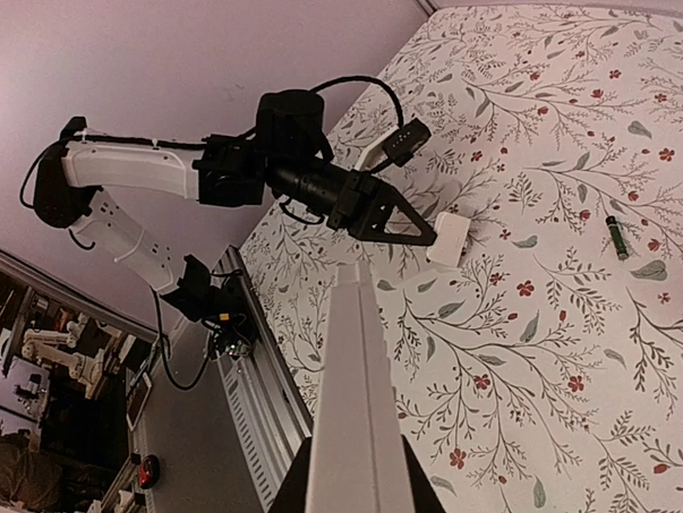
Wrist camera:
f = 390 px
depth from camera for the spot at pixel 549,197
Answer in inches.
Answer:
Around 14.0 inches.
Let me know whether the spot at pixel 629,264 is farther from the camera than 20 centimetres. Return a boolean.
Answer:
true
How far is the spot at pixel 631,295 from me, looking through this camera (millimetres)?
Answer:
I'd estimate 258 millimetres.
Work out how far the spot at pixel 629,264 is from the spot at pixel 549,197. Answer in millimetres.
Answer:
The distance is about 115 millimetres.
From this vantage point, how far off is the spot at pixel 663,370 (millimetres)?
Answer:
I'd say 213 millimetres.
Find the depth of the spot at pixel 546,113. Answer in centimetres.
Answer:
The spot at pixel 546,113 sits about 40.1 centimetres away.
